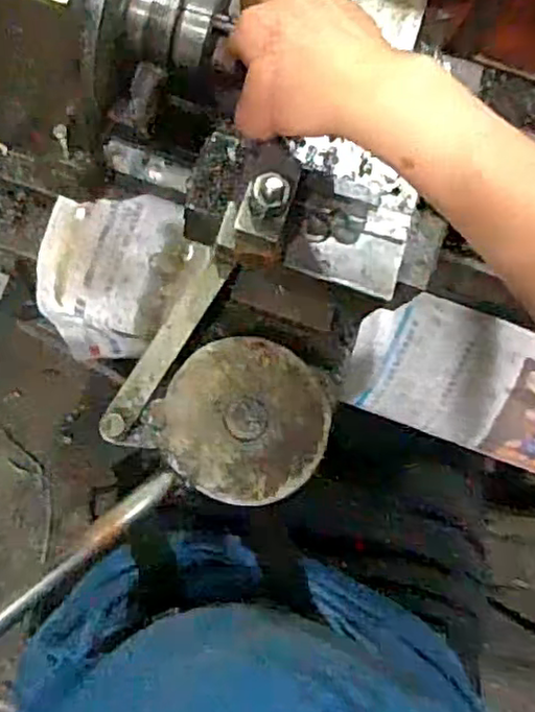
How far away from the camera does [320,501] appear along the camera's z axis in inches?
26.04

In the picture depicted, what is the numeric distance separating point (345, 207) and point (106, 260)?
0.836ft

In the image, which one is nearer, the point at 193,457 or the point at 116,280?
the point at 193,457

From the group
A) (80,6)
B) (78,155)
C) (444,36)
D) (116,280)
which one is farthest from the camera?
(444,36)

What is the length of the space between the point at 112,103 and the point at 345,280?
25.0cm

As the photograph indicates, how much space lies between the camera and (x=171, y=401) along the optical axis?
16.36 inches

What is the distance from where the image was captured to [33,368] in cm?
122.8

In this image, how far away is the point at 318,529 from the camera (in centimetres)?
65.7

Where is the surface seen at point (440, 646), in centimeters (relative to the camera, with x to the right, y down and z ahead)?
(12.1, 21.2, 56.2)

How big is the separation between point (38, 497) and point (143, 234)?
2.673 feet

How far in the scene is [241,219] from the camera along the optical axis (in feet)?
1.20

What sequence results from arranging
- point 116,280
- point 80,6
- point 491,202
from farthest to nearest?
point 116,280 > point 80,6 > point 491,202

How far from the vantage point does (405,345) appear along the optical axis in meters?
0.60

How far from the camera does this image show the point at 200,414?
1.364ft

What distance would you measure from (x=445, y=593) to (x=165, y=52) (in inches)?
19.99

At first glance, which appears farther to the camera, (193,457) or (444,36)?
(444,36)

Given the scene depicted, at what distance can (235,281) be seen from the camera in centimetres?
44.5

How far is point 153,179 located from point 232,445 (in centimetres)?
21.2

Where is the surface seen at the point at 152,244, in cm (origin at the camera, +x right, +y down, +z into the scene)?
(-10.6, -10.1, 57.4)

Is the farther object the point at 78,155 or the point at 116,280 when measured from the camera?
the point at 116,280

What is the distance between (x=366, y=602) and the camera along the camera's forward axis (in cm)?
57.1

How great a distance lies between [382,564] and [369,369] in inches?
7.12

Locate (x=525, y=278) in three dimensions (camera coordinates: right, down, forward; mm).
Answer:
(104, -35, 298)
